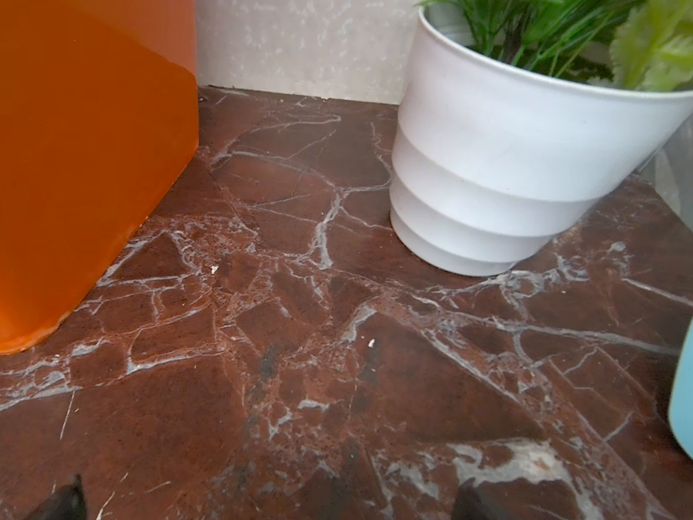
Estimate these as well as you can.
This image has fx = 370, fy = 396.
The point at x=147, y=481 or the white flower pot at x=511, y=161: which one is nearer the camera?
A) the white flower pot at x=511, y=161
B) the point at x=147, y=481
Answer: B
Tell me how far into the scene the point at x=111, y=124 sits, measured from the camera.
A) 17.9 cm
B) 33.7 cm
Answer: A
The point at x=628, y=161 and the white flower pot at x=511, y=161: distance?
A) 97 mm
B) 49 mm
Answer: B
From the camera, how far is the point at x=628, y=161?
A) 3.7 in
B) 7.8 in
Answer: B
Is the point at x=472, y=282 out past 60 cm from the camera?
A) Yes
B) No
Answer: B
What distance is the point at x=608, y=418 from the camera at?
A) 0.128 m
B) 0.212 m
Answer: B
